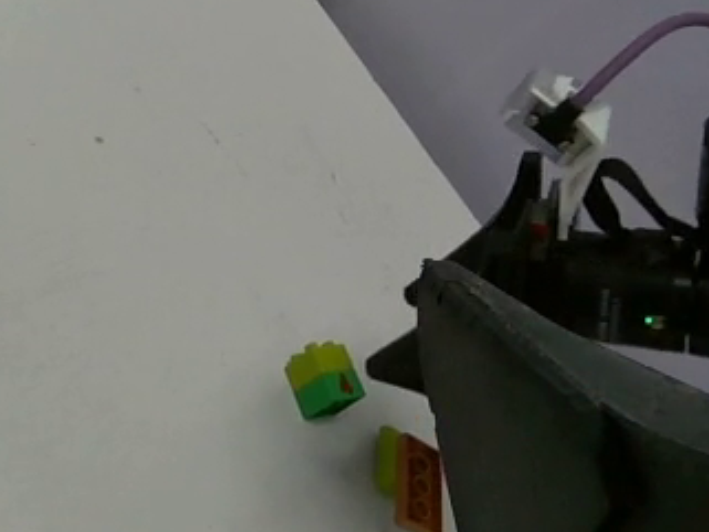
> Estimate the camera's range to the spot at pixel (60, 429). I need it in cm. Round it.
46
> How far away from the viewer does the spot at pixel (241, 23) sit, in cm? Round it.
80
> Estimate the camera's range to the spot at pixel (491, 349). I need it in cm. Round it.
12
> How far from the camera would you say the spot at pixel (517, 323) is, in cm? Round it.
12
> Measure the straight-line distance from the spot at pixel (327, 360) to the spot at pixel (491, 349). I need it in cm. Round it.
48
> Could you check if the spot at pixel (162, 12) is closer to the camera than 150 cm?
Yes
